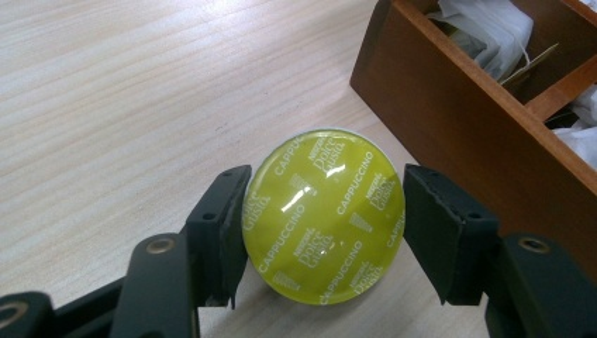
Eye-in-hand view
(1) Turned upside down by a half turn, would the image show the box located at (469, 127) in its left half? Return JSON.
Solution: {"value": "yes"}
(2) Should someone behind the camera, looking the same way, grab the box located at (469, 127) with their left or right hand to avoid reaching across their body? Return JSON.
Solution: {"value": "right"}
